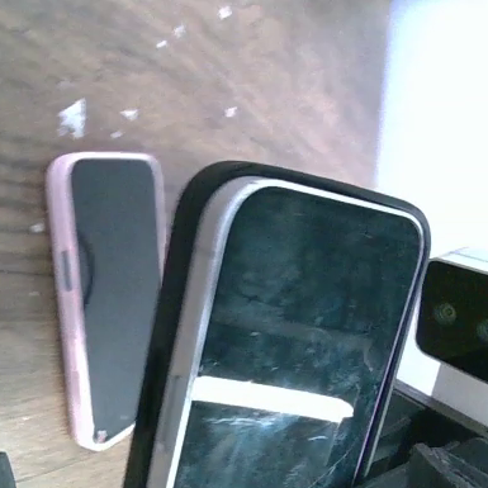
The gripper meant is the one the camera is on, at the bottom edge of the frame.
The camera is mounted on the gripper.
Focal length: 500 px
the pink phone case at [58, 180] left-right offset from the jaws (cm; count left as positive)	+7
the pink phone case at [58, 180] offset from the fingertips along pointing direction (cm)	15
